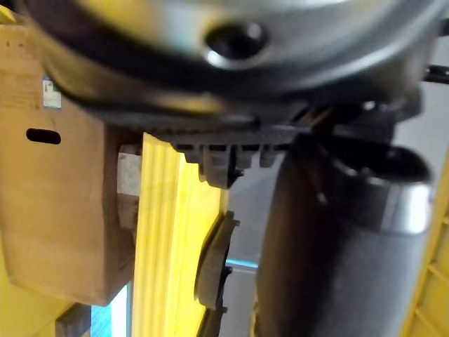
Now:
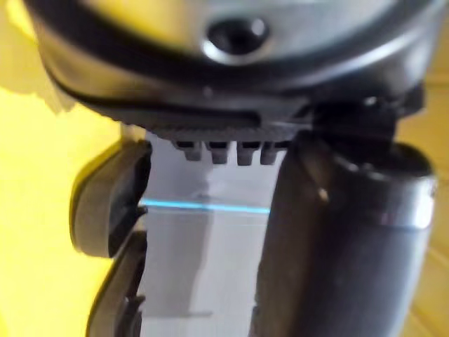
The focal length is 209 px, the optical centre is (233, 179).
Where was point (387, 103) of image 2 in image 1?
on the gripper
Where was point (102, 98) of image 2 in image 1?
on the gripper
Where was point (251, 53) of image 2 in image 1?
moved
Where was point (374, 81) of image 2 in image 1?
on the gripper
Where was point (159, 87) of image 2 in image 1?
on the gripper
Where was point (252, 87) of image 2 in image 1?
on the gripper
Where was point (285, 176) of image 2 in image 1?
on the gripper
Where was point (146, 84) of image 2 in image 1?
on the gripper
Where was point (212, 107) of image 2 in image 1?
on the gripper
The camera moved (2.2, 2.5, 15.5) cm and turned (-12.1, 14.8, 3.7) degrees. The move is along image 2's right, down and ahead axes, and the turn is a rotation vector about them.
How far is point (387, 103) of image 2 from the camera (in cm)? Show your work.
In image 1: it moves with the camera, so can't triangulate
Estimated depth ≈ 5.0 cm
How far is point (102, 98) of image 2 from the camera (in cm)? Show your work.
In image 1: it moves with the camera, so can't triangulate
Estimated depth ≈ 5.0 cm
